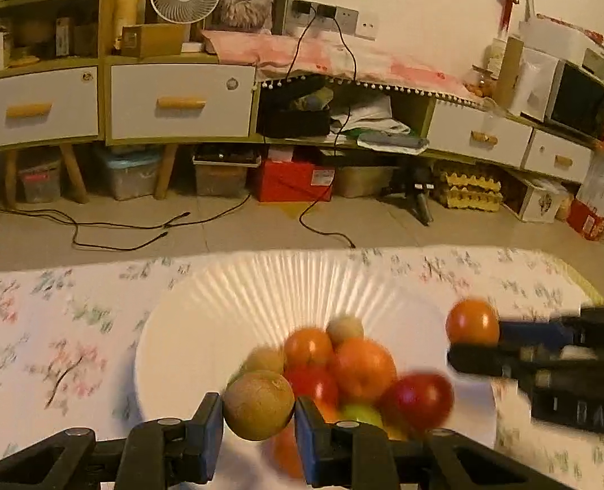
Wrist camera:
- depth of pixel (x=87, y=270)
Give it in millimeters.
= 314
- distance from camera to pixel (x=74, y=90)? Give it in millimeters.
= 868
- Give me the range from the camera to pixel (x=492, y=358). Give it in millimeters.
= 172
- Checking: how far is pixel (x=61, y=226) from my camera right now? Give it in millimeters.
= 945
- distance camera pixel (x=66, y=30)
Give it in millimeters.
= 887
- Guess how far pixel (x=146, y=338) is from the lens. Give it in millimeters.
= 211
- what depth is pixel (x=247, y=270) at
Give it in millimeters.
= 287
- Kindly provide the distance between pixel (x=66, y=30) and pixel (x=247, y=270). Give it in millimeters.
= 1027
